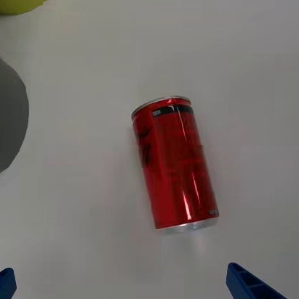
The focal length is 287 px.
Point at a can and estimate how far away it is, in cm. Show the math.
Position in the image: (174, 164)
Edges: (160, 99), (188, 230)
Size in pixels = sqrt((188 - 160)^2 + (230 - 99)^2) = 134 px
Physical size: about 10.3 cm
Depth = focal length * physical size / size in pixels = 287 * 10.3 / 134 = 22.1 cm
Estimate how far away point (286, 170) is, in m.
0.233
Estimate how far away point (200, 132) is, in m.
0.258
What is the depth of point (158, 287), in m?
0.262
